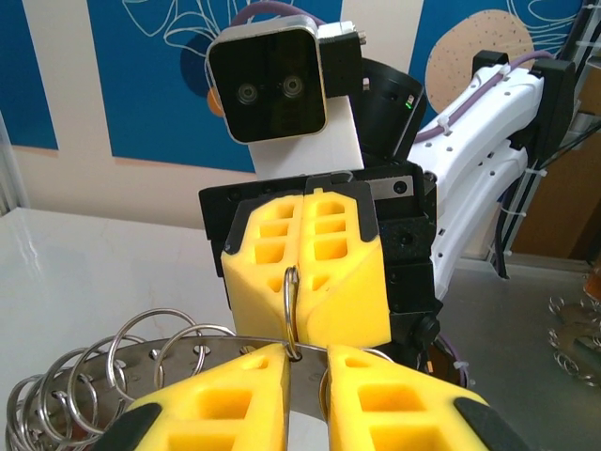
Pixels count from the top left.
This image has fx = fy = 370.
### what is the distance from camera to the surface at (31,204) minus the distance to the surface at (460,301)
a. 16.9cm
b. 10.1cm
a

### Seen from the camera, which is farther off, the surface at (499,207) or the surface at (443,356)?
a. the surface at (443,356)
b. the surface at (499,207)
b

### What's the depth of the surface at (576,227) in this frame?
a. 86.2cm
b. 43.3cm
a

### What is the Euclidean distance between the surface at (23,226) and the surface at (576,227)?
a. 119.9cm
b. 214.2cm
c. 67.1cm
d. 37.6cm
a

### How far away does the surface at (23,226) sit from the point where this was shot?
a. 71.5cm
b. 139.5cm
a

